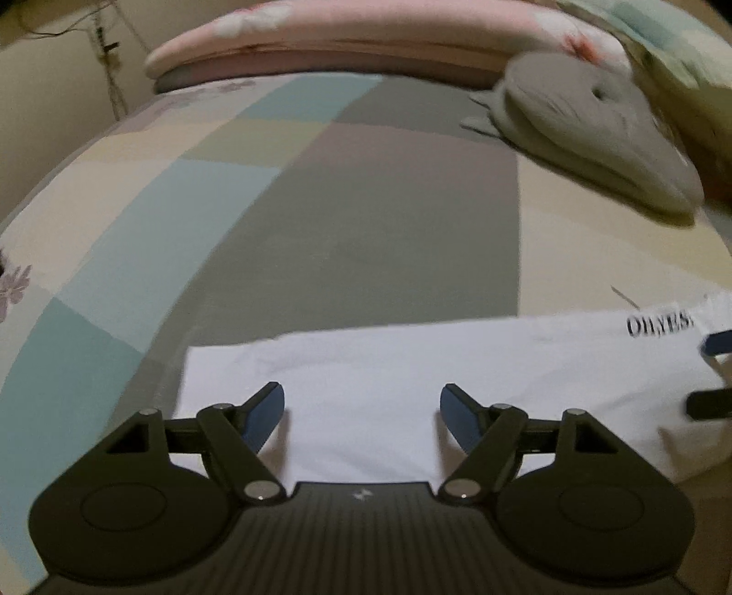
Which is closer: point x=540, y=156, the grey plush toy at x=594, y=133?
the grey plush toy at x=594, y=133
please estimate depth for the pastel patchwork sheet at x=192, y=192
~310 mm
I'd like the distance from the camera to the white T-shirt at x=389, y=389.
~177 mm
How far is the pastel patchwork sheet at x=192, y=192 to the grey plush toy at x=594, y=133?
~430 mm
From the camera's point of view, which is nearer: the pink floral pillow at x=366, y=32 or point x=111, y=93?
the pink floral pillow at x=366, y=32
